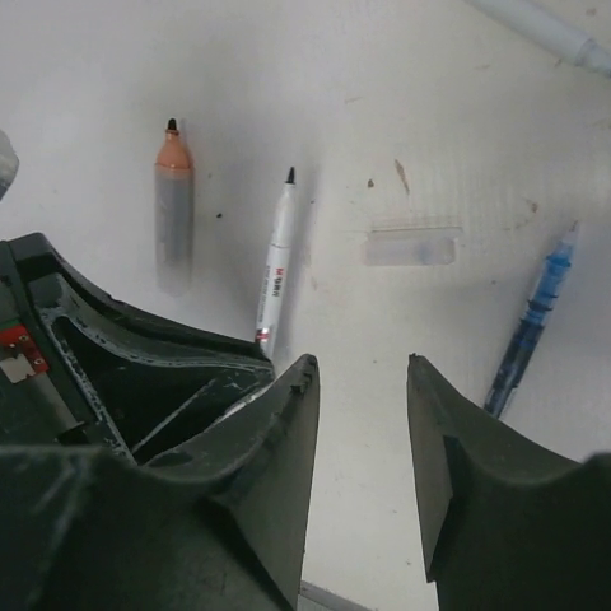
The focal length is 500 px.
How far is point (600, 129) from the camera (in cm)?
16.1
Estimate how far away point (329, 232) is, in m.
0.236
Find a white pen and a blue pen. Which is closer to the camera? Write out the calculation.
White pen: pixel (271, 298), depth ≈ 24.6 cm
Blue pen: pixel (560, 260), depth ≈ 17.2 cm
Compare the depths: 17.2 < 24.6
Closer: blue pen
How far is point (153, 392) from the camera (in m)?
0.201
